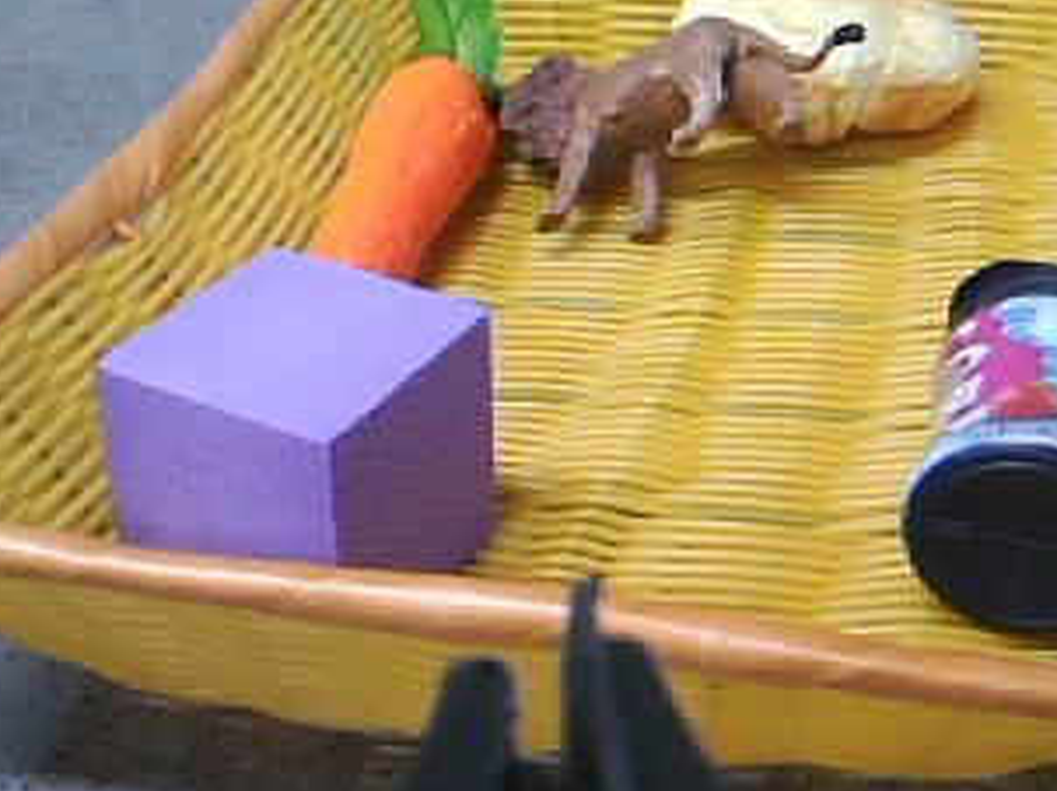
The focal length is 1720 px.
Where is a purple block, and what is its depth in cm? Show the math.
Pixel: (302, 414)
Endpoints: (103, 409), (491, 409)
Apparent size = 491 - 103 = 388 px
Real size ~ 8.2 cm
Distance from the camera = focal length * real size / apparent size = 1720 * 8.2 / 388 = 36.4 cm
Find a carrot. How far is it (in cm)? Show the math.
Pixel: (428, 134)
Endpoints: (379, 89), (496, 127)
Apparent size = sqrt((496 - 379)**2 + (127 - 89)**2) = 123 px
Real size ~ 3.7 cm
Distance from the camera = focal length * real size / apparent size = 1720 * 3.7 / 123 = 51.7 cm
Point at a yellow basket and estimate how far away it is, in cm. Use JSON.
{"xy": [715, 390], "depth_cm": 44.5}
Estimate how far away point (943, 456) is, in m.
0.348
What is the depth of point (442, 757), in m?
0.097
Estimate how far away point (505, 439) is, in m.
0.430
